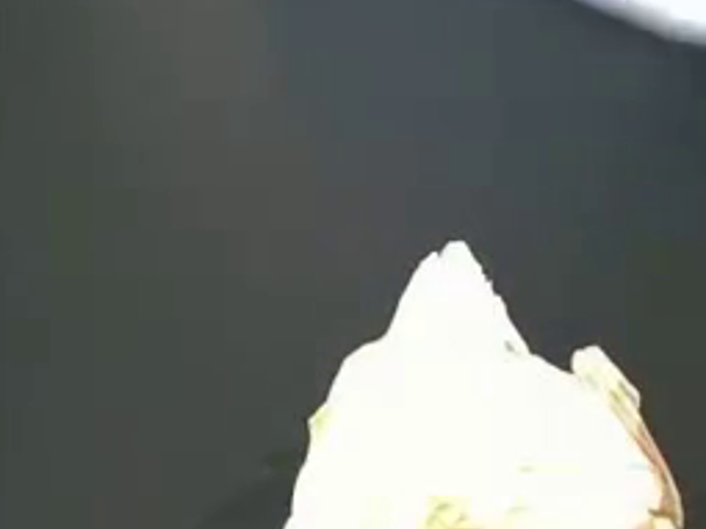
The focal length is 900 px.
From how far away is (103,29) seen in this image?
21.7 centimetres

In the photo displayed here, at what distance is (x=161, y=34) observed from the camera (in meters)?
0.215

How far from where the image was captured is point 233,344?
0.151 m

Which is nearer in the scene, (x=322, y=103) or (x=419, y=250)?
(x=419, y=250)

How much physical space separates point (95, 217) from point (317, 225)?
4.2cm

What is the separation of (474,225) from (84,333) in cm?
7.4

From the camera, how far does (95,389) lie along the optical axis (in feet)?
0.475

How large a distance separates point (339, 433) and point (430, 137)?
117mm

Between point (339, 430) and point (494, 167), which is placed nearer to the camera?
point (339, 430)

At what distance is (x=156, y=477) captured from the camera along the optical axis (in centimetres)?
13.3

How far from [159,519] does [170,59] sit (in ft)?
0.381

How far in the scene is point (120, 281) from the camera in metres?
0.161

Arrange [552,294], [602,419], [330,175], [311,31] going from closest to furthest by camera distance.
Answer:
[602,419], [552,294], [330,175], [311,31]

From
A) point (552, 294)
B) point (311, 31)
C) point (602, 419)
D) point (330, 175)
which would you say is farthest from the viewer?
point (311, 31)

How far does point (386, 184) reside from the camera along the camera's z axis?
0.588 ft

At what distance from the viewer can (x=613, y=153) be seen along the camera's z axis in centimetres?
18.6

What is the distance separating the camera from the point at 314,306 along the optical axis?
0.157m

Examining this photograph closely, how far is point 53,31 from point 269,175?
2.91 inches

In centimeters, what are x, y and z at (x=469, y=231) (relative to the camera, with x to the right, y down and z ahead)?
(2.2, -0.6, 17.0)

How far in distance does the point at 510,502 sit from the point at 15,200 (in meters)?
0.135

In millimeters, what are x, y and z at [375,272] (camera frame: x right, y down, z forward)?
(4, 2, 163)

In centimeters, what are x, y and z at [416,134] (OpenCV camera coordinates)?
(1.3, -2.7, 19.0)
